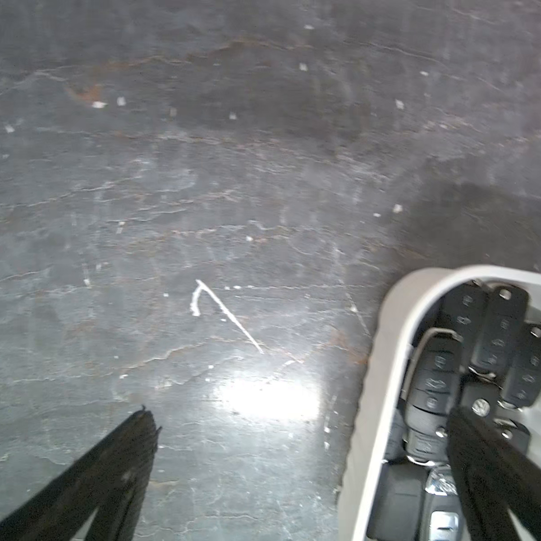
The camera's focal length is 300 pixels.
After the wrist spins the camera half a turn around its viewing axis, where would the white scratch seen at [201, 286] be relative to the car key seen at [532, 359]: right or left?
right
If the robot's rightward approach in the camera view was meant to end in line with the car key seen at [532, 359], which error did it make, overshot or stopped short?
stopped short
